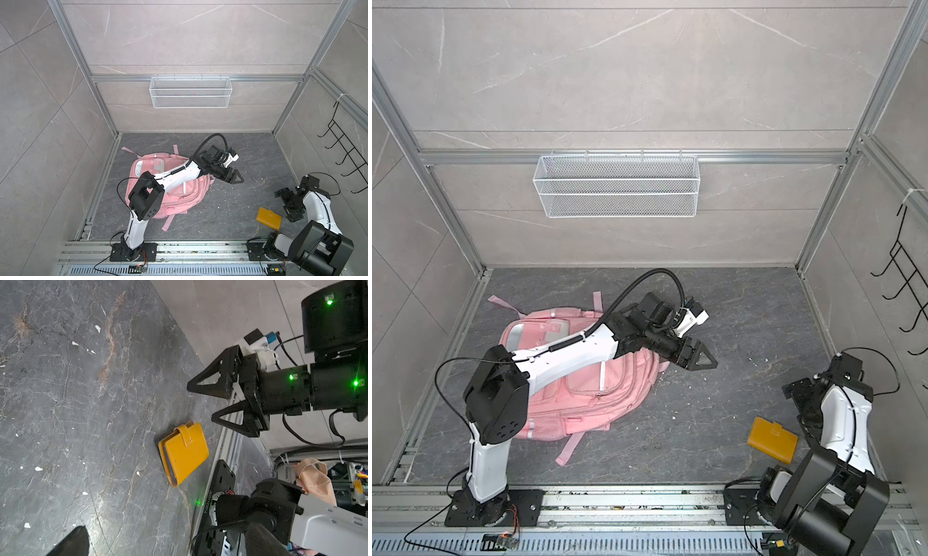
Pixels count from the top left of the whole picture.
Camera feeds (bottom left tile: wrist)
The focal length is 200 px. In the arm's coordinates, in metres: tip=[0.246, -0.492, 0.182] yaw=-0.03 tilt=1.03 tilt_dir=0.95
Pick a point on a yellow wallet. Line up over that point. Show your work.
Yellow wallet: at (184, 453)
Where the gripper would land: (166, 540)
Gap right in the image: about 0.179 m
Gap up in the image: about 0.085 m
Image right, in the arm's axes = (cos(yaw), sin(yaw)) = (cos(-0.03), sin(-0.03)) = (1.000, -0.030)
Image up, in the arm's axes = (-sin(yaw), cos(yaw)) = (0.030, 1.000)
Move = gap right * image right + gap up * image up = 0.179 * (1.000, -0.030) + 0.085 * (0.030, 1.000) = (0.182, 0.080) m
New position = tip + move = (0.246, -0.492) + (0.182, 0.080) = (0.428, -0.412) m
Distance to move = sqrt(0.182^2 + 0.080^2) = 0.199 m
Lined up before the move (within 0.02 m)? 0.199 >= 0.02, so no
